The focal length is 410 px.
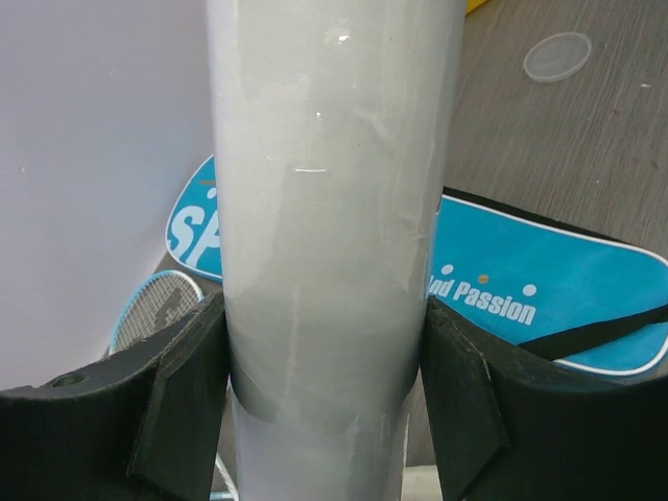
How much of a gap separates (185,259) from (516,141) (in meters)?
0.483

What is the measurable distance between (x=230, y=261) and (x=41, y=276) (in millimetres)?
644

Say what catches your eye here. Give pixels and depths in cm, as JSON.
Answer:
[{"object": "white tube", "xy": [334, 188], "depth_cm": 9.3}]

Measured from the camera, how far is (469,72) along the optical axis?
0.514 meters

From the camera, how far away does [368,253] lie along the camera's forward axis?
0.100 m

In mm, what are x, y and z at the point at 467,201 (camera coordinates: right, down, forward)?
(133, -51, 412)

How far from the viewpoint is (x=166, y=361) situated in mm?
87

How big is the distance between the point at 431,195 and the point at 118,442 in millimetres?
83

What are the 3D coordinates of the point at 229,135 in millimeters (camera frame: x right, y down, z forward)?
(-25, -28, 98)

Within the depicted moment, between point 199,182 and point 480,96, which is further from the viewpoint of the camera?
point 199,182

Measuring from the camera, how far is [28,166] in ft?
1.862

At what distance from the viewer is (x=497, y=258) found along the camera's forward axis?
36.1 cm

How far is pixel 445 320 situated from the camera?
4.46 inches

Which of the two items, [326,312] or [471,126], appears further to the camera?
[471,126]

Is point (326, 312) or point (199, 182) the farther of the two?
point (199, 182)

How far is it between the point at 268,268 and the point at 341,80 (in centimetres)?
4.7

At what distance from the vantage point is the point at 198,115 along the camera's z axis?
0.729 meters

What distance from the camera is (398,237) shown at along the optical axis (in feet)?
0.332
